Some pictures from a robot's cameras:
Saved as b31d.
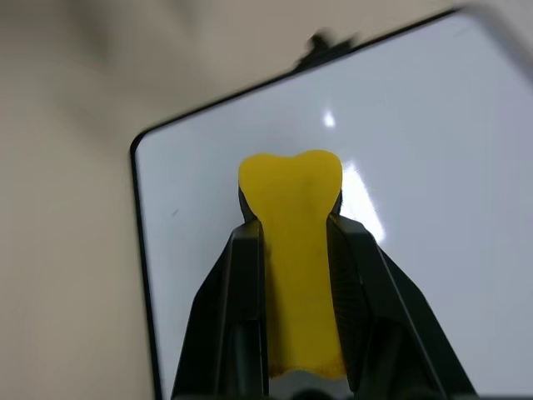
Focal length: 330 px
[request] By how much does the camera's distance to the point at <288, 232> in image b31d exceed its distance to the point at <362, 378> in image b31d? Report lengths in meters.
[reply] 0.027 metres
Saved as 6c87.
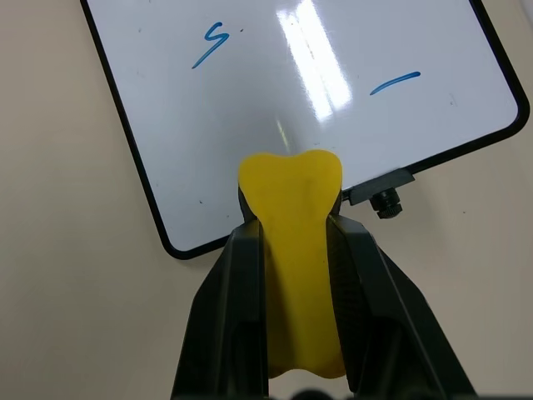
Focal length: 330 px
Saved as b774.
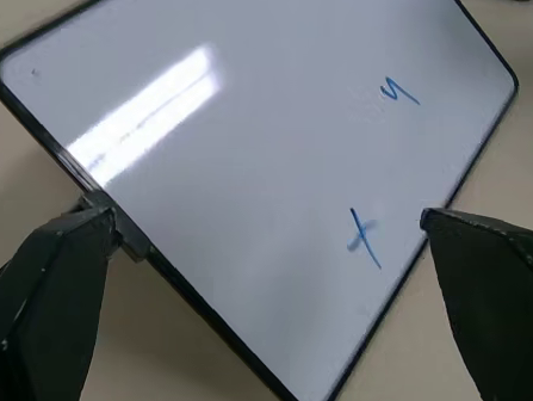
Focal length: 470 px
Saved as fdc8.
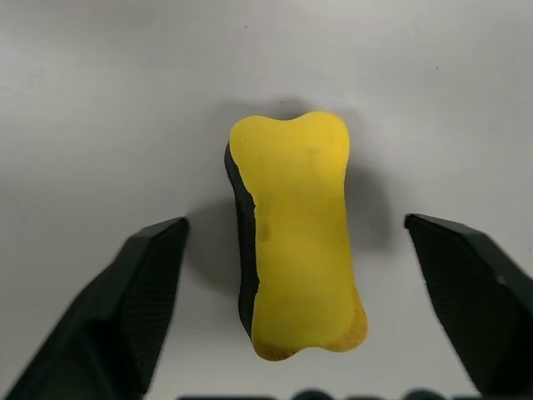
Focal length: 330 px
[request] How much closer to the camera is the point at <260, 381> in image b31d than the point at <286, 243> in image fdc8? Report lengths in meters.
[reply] 0.024 metres
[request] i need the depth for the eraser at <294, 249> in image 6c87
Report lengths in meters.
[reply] 0.088 metres
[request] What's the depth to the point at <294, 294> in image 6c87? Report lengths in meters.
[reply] 0.085 metres
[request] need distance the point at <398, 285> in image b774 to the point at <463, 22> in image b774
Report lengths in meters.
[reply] 0.163 metres
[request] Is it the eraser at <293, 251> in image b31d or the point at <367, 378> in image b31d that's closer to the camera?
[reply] the point at <367, 378> in image b31d
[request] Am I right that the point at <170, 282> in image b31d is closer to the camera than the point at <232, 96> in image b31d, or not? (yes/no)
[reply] yes
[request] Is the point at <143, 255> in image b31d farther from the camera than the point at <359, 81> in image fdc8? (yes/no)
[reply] yes
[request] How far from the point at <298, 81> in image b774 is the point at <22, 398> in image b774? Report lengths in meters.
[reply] 0.169 metres
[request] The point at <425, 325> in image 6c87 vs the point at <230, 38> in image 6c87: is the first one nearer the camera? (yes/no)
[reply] yes
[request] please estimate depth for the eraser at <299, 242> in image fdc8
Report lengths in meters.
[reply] 0.090 metres
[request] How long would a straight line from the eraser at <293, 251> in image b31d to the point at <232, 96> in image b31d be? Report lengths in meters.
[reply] 0.109 metres
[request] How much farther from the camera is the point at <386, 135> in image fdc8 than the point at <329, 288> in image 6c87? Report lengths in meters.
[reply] 0.027 metres
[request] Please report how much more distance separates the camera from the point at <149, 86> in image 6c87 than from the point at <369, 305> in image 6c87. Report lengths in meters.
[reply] 0.111 metres
